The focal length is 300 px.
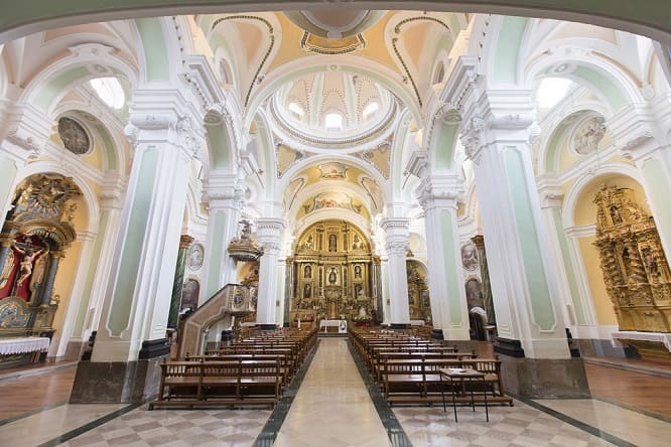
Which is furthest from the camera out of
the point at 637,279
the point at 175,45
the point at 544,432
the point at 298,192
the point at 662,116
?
the point at 298,192

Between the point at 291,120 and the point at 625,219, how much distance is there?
1334 centimetres

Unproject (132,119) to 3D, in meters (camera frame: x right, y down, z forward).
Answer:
(-3.40, -1.75, 5.01)

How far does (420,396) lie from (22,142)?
8.84m

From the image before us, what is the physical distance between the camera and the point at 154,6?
7.14 ft

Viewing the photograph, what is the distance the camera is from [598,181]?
897 centimetres

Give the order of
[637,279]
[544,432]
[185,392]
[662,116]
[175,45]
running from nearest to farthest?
[544,432]
[185,392]
[175,45]
[662,116]
[637,279]

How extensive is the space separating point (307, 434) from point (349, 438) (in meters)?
0.44

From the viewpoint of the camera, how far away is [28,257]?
8289 millimetres

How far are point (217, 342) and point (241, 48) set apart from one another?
320 inches

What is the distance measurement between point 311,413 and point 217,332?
4703 mm

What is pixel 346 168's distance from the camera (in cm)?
1742

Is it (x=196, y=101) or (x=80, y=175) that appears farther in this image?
(x=80, y=175)

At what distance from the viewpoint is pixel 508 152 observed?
17.0 ft

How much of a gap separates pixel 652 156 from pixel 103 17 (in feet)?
30.2

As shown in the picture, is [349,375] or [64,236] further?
[64,236]

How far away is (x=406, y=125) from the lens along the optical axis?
1332cm

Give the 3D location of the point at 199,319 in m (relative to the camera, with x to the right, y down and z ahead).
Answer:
(-2.99, 2.12, 6.59)

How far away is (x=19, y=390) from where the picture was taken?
5.15m

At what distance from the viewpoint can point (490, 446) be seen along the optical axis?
2709 mm

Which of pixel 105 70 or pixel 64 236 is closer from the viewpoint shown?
pixel 105 70

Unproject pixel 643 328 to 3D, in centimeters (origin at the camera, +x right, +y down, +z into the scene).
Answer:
(819, 280, 795)

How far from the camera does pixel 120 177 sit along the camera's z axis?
378 inches
